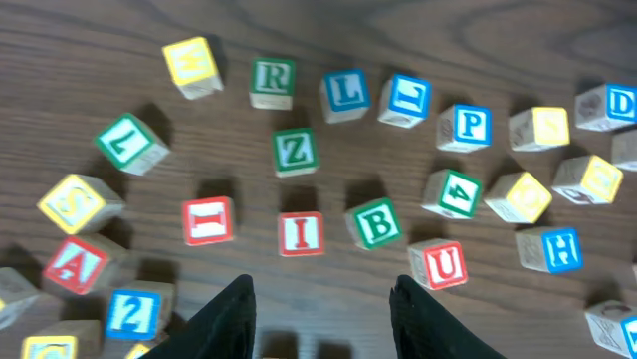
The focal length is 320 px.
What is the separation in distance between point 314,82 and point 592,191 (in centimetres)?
24.3

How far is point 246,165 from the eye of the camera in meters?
0.257

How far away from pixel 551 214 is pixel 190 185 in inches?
12.14

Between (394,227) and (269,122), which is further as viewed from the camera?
(269,122)

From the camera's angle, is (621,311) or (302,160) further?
(621,311)

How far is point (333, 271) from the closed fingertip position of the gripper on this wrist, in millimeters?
166

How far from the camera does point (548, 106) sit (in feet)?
0.969

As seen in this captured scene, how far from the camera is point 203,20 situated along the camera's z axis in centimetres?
26.5

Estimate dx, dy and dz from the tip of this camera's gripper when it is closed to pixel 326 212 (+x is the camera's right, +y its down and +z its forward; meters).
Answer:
(0.006, -0.007, 0.165)

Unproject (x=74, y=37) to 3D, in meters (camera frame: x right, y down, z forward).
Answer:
(-0.194, -0.112, 0.251)

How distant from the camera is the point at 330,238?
258 mm

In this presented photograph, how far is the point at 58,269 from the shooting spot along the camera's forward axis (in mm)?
205

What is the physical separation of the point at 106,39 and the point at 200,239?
180 mm

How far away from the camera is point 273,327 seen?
246mm

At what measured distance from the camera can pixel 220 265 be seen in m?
0.246

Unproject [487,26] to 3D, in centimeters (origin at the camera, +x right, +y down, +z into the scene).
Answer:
(15.4, -14.2, 29.7)

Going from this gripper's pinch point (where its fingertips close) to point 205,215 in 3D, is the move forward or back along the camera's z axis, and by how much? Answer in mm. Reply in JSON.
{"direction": "forward", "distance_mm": 124}

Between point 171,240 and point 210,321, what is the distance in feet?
0.647

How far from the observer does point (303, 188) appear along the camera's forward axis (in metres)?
0.260

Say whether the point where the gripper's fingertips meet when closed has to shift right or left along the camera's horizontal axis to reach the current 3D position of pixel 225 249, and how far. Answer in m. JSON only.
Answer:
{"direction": "left", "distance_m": 0.072}

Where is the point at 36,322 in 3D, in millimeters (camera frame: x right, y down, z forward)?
(-202, 101, 227)

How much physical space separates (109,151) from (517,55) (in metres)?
0.348

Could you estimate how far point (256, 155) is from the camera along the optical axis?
0.259 meters

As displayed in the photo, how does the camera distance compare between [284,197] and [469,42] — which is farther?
[469,42]

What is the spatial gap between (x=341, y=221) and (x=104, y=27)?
24.5 cm
